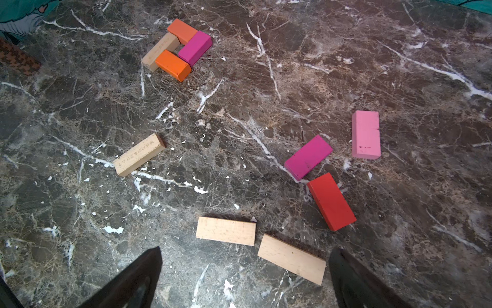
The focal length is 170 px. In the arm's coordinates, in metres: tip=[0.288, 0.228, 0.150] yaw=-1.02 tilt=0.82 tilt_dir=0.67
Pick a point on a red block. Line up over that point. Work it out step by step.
Red block: at (330, 200)
Spot straight below the gripper: (256, 240)
Error right in the image ≈ 0.092 m
Error up in the image ≈ 0.043 m
Image right, in the arm's axes = (cos(yaw), sin(yaw)) = (cos(-1.02), sin(-1.02)) = (0.523, -0.852)
Image up, in the arm's axes = (-sin(yaw), cos(yaw)) = (0.852, 0.523)
Move = error right * image right + error up * image up = 0.092 * (0.523, -0.852) + 0.043 * (0.852, 0.523) = (0.085, -0.056) m
Target = tip + move = (0.288, 0.228) + (0.085, -0.056) = (0.373, 0.172) m
Length of the move = sqrt(0.085^2 + (-0.056)^2) = 0.102 m
Lined up before the move (within 0.02 m)? 0.102 >= 0.02, so no
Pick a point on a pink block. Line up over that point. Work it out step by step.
Pink block: at (366, 134)
Spot straight below the gripper: (256, 240)
Error right in the image ≈ 0.149 m
Error up in the image ≈ 0.123 m
Image right, in the arm's axes = (cos(yaw), sin(yaw)) = (cos(-1.02), sin(-1.02)) = (0.523, -0.852)
Image up, in the arm's axes = (-sin(yaw), cos(yaw)) = (0.852, 0.523)
Move = error right * image right + error up * image up = 0.149 * (0.523, -0.852) + 0.123 * (0.852, 0.523) = (0.183, -0.063) m
Target = tip + move = (0.288, 0.228) + (0.183, -0.063) = (0.471, 0.165) m
Length of the move = sqrt(0.183^2 + (-0.063)^2) = 0.194 m
Lined up before the move (within 0.02 m)? 0.194 >= 0.02, so no
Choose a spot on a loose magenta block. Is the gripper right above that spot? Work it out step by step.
Loose magenta block: at (308, 157)
Spot straight below the gripper: (256, 240)
Error right in the image ≈ 0.071 m
Error up in the image ≈ 0.097 m
Image right, in the arm's axes = (cos(yaw), sin(yaw)) = (cos(-1.02), sin(-1.02)) = (0.523, -0.852)
Image up, in the arm's axes = (-sin(yaw), cos(yaw)) = (0.852, 0.523)
Move = error right * image right + error up * image up = 0.071 * (0.523, -0.852) + 0.097 * (0.852, 0.523) = (0.120, -0.010) m
Target = tip + move = (0.288, 0.228) + (0.120, -0.010) = (0.408, 0.218) m
Length of the move = sqrt(0.120^2 + (-0.010)^2) = 0.120 m
Lined up (within 0.02 m)? 0.120 >= 0.02, so no
